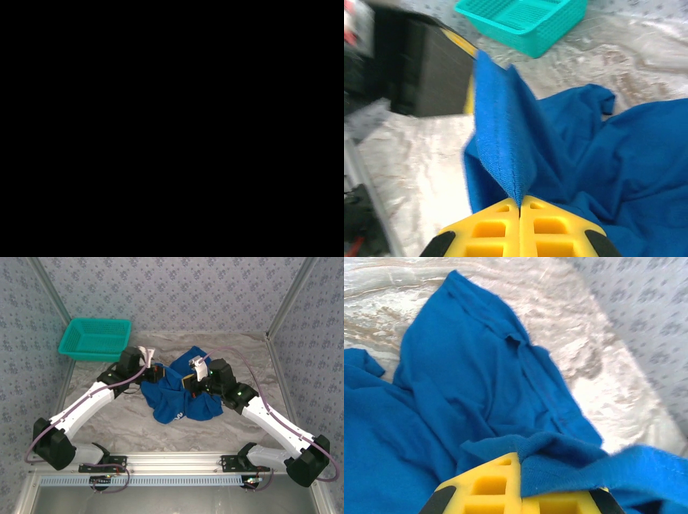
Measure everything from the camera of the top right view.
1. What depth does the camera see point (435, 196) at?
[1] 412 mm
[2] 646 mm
1
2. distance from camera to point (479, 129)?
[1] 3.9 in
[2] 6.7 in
1
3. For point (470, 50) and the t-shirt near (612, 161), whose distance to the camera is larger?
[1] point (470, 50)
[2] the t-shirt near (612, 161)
2
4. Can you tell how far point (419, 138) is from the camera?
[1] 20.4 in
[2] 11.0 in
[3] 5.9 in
1
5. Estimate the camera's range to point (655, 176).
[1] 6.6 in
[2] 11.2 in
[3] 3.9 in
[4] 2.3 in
2
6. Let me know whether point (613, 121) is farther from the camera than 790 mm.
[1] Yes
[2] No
2
